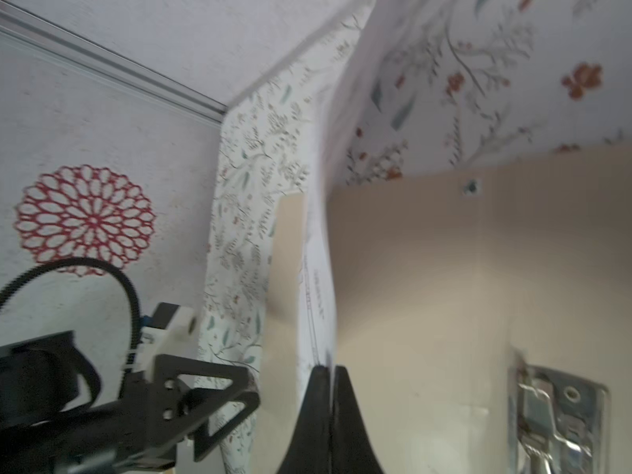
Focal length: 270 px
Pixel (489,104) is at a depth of 165 mm.
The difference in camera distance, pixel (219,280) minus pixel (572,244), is 327 mm.
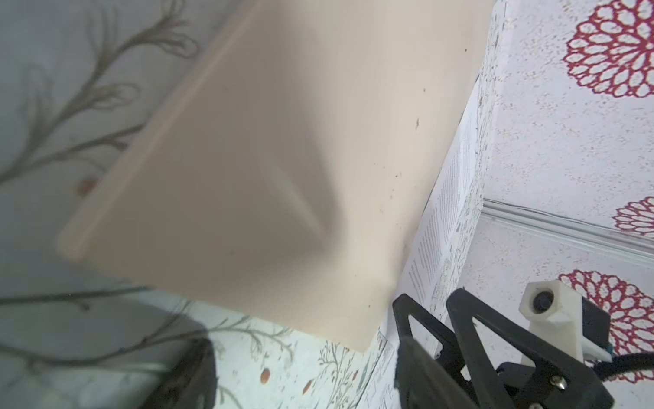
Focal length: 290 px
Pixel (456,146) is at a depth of 339 mm.
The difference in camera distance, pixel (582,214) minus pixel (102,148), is 639 mm.
